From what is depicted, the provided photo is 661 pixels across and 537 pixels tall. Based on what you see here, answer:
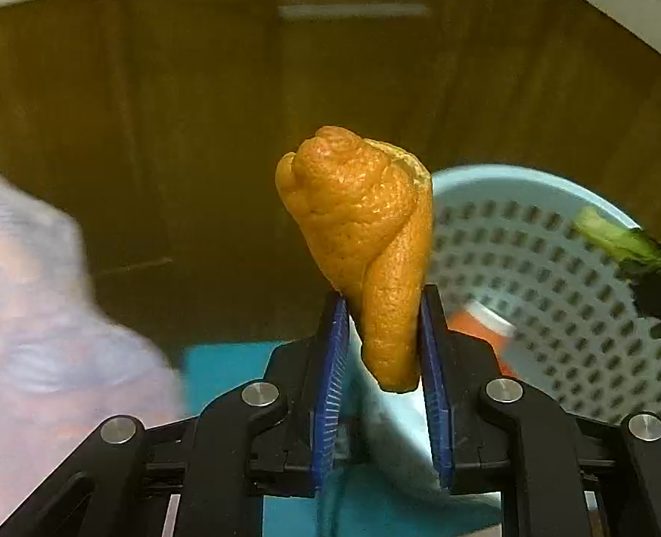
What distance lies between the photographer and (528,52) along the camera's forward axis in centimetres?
46.9

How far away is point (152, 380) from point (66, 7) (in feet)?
0.903

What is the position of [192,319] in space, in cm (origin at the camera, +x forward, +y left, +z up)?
(66.2, 20.3, -7.9)

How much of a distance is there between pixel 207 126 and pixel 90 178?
0.431ft

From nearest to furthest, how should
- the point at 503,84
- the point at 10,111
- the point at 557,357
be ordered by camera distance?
1. the point at 10,111
2. the point at 557,357
3. the point at 503,84

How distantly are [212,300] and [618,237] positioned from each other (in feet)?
1.788

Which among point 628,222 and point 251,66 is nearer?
point 628,222

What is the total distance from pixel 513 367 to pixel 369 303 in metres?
0.436

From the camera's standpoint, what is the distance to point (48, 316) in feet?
0.619

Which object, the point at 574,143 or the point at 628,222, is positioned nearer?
the point at 628,222

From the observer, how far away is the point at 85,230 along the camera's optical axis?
45.9 centimetres

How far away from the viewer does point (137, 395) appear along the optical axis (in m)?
0.198

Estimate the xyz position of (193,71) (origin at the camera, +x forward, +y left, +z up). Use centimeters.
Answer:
(36.1, 12.2, 16.4)

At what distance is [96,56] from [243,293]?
399 mm

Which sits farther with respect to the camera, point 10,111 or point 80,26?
point 10,111

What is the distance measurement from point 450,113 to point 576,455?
0.509 m

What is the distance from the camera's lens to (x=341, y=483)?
1.444 ft

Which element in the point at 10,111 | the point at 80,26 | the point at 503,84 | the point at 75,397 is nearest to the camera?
the point at 75,397

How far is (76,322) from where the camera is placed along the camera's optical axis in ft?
0.650

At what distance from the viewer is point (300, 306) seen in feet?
2.429

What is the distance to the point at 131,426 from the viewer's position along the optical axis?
7.6 cm

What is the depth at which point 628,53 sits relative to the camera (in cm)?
36.1

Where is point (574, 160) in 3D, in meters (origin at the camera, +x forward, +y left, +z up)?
(0.484, -0.288, 0.121)
